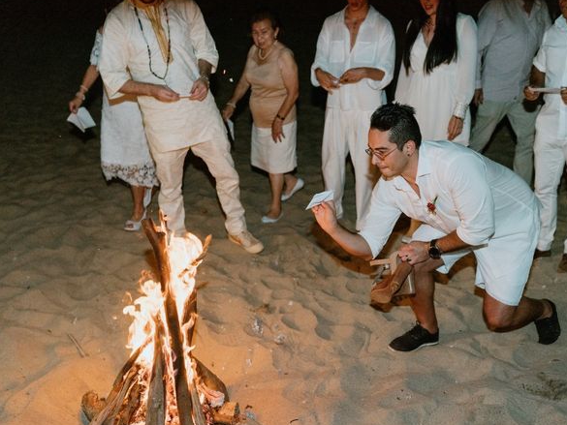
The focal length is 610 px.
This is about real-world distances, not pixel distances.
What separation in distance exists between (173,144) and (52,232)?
5.49 ft

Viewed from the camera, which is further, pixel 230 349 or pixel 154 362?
pixel 230 349

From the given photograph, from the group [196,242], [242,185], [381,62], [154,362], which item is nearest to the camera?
[154,362]

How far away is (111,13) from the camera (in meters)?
4.62

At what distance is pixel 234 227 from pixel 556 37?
3.00 m

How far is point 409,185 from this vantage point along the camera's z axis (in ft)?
12.1

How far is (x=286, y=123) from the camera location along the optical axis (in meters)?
5.58

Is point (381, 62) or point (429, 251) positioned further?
point (381, 62)

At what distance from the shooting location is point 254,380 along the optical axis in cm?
396

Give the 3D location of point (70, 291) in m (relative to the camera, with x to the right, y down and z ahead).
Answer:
(-1.68, 0.63, 4.83)

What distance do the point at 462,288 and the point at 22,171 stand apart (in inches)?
200

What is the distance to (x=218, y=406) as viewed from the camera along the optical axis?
3.52 metres

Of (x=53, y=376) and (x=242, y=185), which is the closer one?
(x=53, y=376)

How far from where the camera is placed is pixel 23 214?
19.9 ft

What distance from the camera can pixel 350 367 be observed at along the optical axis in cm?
399

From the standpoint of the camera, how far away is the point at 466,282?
16.0 feet

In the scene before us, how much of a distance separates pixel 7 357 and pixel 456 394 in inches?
115

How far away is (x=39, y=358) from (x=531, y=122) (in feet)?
15.2

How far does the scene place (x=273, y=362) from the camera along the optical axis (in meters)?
4.08

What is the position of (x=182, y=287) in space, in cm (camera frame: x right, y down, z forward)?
(-60, 45, 366)

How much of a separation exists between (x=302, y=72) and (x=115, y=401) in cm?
840

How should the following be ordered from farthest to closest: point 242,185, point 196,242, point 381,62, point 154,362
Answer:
point 242,185 > point 381,62 > point 196,242 > point 154,362

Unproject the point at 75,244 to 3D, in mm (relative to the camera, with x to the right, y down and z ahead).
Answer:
(-1870, 287, 5513)
